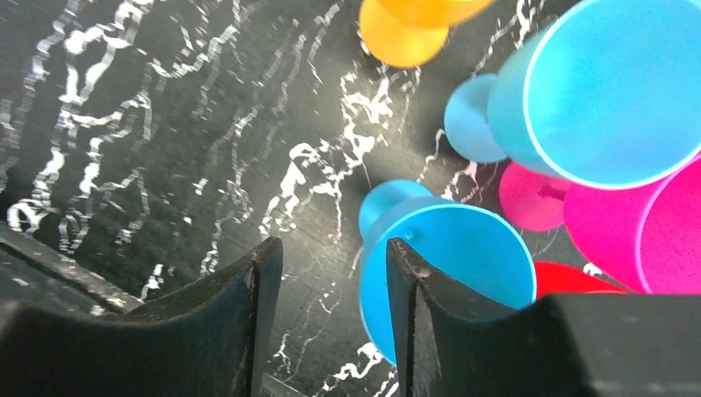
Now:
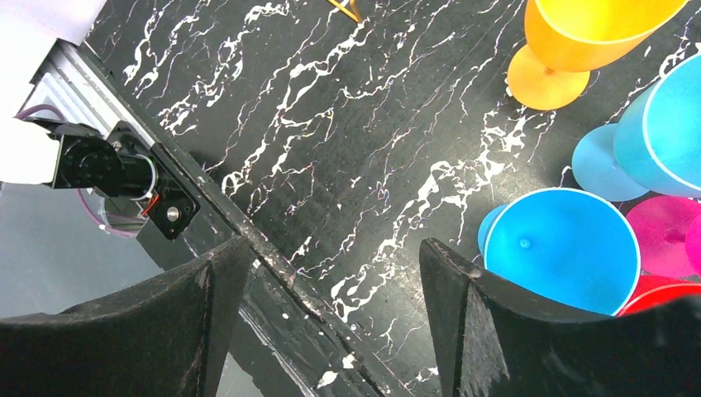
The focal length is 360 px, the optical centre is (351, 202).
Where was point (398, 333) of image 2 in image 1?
[293, 349]
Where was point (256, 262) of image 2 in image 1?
[96, 309]
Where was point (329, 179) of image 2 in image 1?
[165, 189]
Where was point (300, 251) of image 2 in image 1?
[151, 284]
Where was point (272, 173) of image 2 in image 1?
[83, 192]
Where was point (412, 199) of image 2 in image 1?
[275, 196]
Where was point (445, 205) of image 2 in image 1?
[316, 197]
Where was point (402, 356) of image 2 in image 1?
[303, 371]
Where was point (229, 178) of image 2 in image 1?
[19, 209]
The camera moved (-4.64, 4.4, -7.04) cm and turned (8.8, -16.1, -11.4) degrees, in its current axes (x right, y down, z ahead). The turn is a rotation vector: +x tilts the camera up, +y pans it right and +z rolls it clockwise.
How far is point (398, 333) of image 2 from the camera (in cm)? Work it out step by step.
Match in image 1: (293, 349)
Lens distortion: small
Corrected for the turn = (293, 349) rotated by (-8.8, 16.1, 11.4) degrees = (358, 410)
Shift in y = 410 − 333 = 77 px
Pixels from centre = 410 − 202 = 208 px
Depth = (focal length × move down − pixels from centre × move ahead) / shift = (360 × 4.4 − 208 × (-7.04)) / 77 = (1584 − (-1464.32)) / 77 = 3048.32 / 77 = 39.6 cm
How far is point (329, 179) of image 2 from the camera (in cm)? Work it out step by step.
Match in image 1: (165, 189)
Lens distortion: small
Corrected for the turn = (165, 189) rotated by (-8.8, 16.1, 11.4) degrees = (279, 219)
Shift in x = 279 − 329 = -50 px
Pixels from centre = 279 − 351 = -72 px
Depth = (focal length × move right − pixels from centre × move ahead) / shift = (360 × (-4.64) − (-72) × (-7.04)) / (-50) = (-1670.4 − 506.88) / (-50) = -2177.28 / (-50) = 43.5 cm
